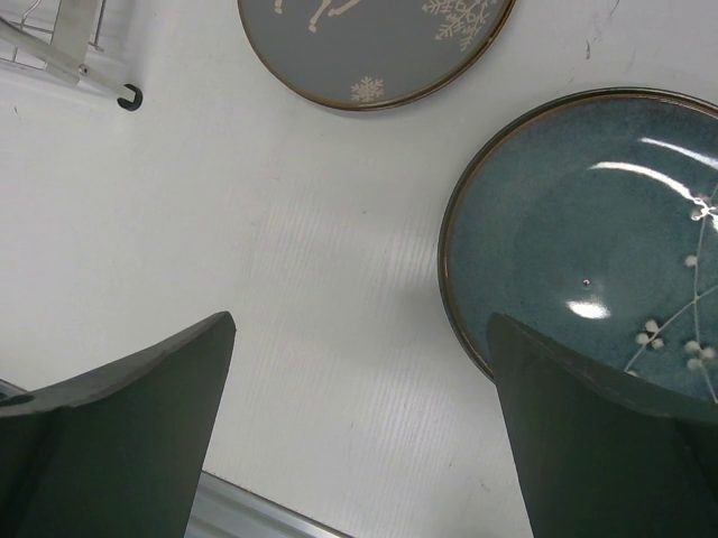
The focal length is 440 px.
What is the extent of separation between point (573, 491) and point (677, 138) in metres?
0.279

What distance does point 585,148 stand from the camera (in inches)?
11.52

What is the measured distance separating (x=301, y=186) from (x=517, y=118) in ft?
0.576

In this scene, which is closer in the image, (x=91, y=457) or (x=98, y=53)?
(x=91, y=457)

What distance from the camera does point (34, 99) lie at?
438 millimetres

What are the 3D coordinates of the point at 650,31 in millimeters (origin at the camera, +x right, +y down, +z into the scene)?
(204, -171, 305)

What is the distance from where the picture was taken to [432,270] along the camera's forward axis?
1.120ft

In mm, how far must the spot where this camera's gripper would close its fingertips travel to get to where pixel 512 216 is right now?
199

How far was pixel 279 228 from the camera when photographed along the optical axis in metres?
0.373

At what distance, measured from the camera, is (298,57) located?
0.341m

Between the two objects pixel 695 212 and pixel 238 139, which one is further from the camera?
pixel 238 139

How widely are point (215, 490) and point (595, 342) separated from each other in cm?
33.8

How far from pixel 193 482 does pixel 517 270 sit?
25.3 cm

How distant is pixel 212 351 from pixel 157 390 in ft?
0.113

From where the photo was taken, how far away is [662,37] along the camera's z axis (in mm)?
303

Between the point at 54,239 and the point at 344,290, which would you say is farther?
the point at 54,239

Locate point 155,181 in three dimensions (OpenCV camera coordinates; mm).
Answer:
(-190, -87, 403)

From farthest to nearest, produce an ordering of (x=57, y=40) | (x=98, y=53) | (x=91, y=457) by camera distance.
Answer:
(x=98, y=53), (x=57, y=40), (x=91, y=457)

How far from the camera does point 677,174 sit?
282 millimetres

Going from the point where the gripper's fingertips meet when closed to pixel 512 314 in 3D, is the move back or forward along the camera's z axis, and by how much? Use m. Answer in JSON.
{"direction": "forward", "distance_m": 0.160}

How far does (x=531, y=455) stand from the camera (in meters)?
0.112

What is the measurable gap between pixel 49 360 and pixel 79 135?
0.226 meters

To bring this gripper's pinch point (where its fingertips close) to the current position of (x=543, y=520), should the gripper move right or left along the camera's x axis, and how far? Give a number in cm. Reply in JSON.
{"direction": "right", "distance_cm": 4.6}

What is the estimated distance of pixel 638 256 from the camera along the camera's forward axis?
0.957 feet

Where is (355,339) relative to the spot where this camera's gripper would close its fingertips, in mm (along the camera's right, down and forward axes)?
(-3, 35, 208)

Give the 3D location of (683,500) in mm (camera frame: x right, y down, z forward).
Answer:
(45, 31, 60)

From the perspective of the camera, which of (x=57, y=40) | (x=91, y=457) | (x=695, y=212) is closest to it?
(x=91, y=457)
